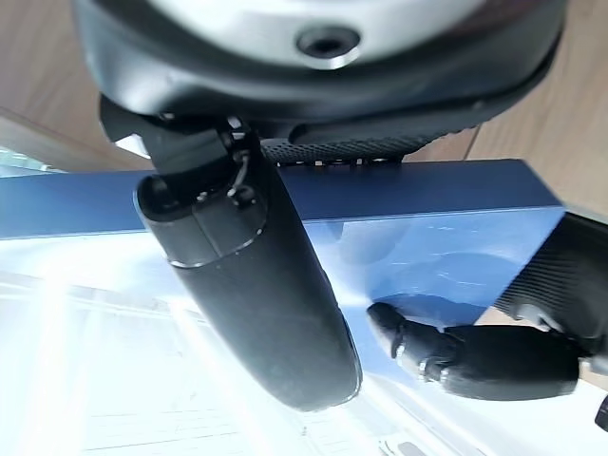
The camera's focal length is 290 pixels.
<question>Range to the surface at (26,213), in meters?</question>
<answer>0.122 m.</answer>
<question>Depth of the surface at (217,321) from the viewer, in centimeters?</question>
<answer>8.0 cm.</answer>
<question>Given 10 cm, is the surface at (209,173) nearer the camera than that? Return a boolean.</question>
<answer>True</answer>
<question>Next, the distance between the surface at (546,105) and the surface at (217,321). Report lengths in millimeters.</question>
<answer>639 mm.</answer>
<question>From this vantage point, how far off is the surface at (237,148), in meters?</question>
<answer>0.064 m.</answer>
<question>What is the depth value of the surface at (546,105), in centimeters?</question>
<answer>48.2 cm.</answer>
